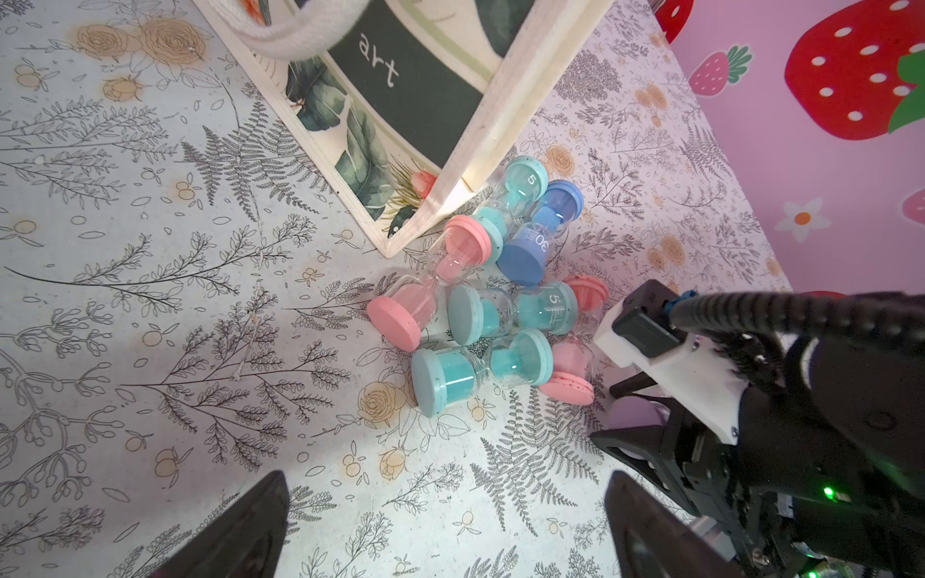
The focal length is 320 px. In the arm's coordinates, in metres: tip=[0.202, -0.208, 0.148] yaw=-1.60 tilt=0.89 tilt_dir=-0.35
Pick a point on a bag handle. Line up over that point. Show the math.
Bag handle: pixel (297, 39)
Spot straight below the gripper: (373, 453)
Gap right in the picture ~ -0.067 m
Gap up in the picture ~ 0.156 m
Picture right, in the arm's axes = (cos(yaw), sin(yaw)) = (cos(-1.60), sin(-1.60)) = (-0.029, -1.000)
Picture up, in the arm's axes = (-sin(yaw), cos(yaw)) = (1.000, -0.029)
Move = gap right * picture right + gap up * picture up = -0.067 * (-0.029, -1.000) + 0.156 * (1.000, -0.029) = (0.158, 0.062) m
Target = tip + move = (0.202, -0.208) + (0.158, 0.062) = (0.360, -0.146) m
Length of the move = sqrt(0.158**2 + 0.062**2) = 0.170 m
Lined up before moving (within 0.02 m)? 0.170 >= 0.02, so no
